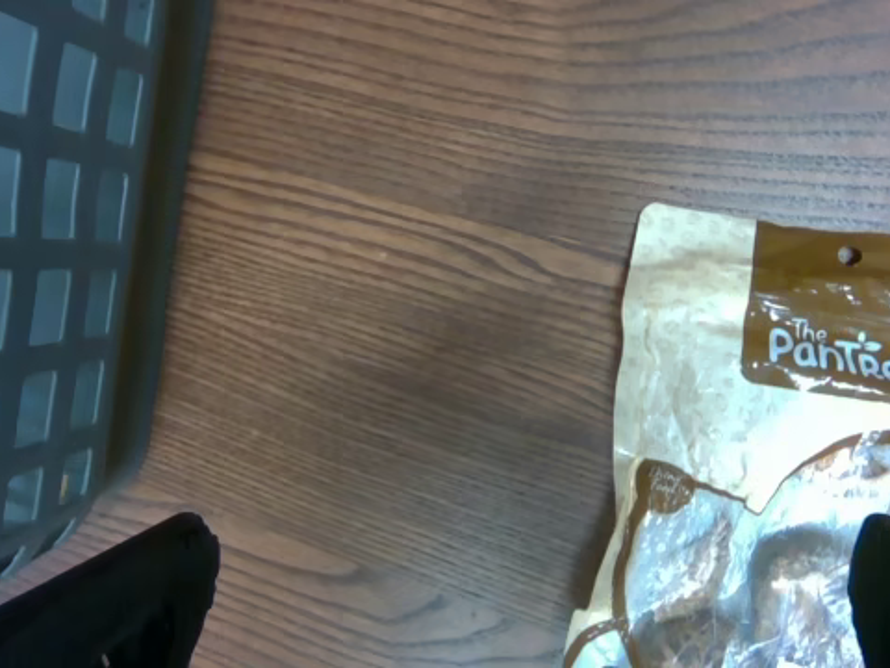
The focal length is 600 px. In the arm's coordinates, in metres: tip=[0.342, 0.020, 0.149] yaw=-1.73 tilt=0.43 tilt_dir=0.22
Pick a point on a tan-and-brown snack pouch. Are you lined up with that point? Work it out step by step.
Tan-and-brown snack pouch: pixel (848, 355)
Spot straight below the gripper: (584, 396)
Offset right in the picture ≈ 0.094 m
Offset up in the picture ≈ 0.022 m
Picture right, in the arm's axes = (cos(yaw), sin(yaw)) = (cos(-1.73), sin(-1.73)) = (-0.159, -0.987)
Picture up, in the arm's axes = (-sin(yaw), cos(yaw)) = (0.987, -0.159)
Move = offset right × picture right + offset up × picture up = 0.094 × (-0.159, -0.987) + 0.022 × (0.987, -0.159) = (0.007, -0.096) m
Goal = tip + move = (0.342, 0.020) + (0.007, -0.096) = (0.349, -0.076) m
Distance to move = √(0.007² + (-0.096)²) = 0.096 m
Lined up (within 0.02 m)? 0.096 ≥ 0.02, so no
